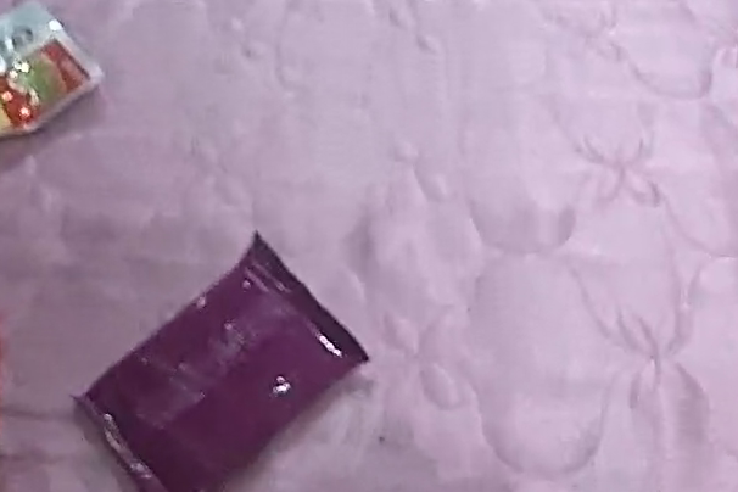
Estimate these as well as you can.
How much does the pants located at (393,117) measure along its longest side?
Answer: I can't tell, because I don't see any pants.
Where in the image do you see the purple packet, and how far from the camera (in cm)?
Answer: (221,393), 20.5 centimetres
